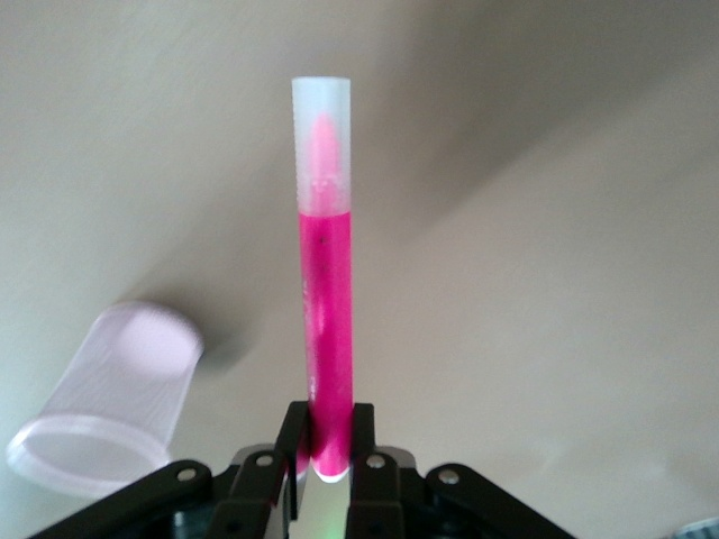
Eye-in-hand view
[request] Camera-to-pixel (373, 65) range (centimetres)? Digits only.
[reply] 22.3
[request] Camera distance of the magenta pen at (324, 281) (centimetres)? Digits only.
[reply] 12.6
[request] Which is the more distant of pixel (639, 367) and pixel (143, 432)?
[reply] pixel (639, 367)
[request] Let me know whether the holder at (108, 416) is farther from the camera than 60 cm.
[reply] No.
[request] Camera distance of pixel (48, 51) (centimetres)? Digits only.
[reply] 21.7
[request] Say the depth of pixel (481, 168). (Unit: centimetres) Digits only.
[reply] 26.0
